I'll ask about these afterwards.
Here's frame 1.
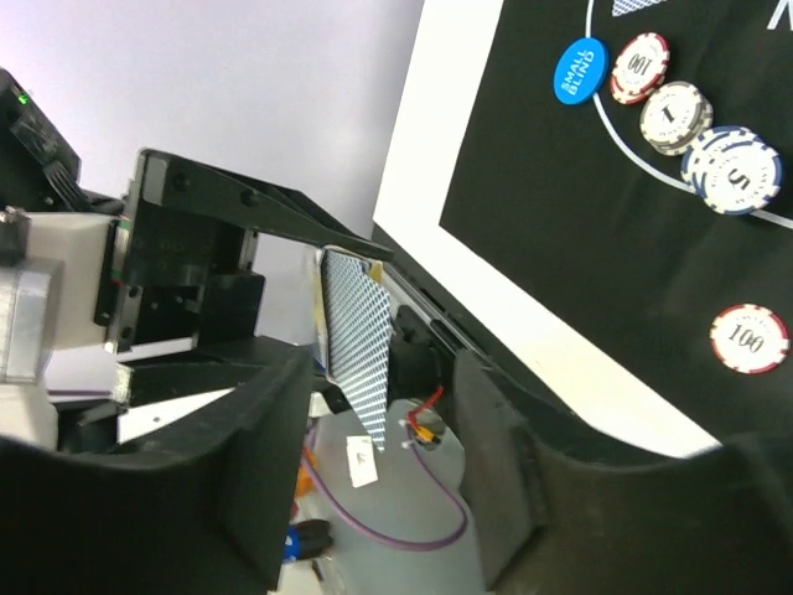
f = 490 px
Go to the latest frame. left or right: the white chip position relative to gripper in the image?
right
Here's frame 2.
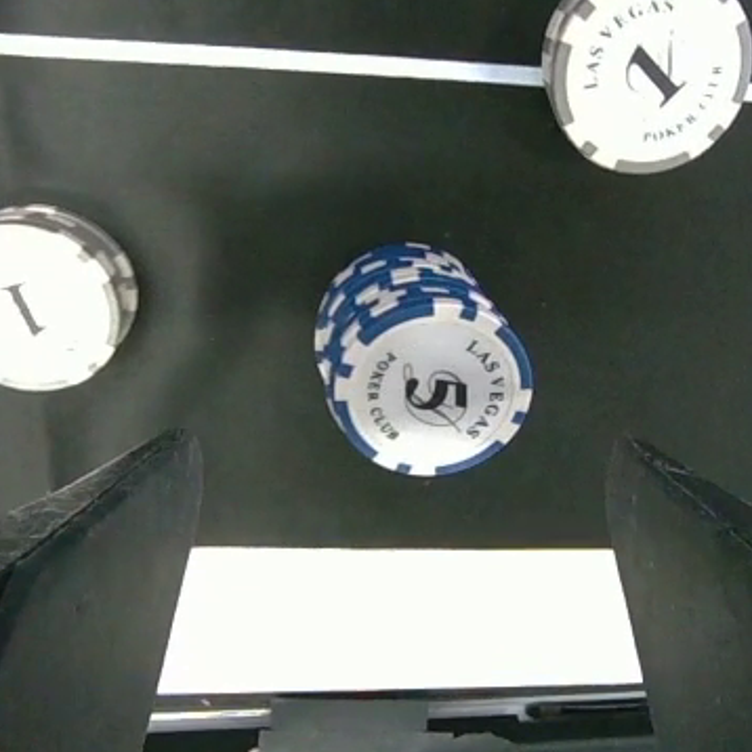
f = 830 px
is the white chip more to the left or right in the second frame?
left
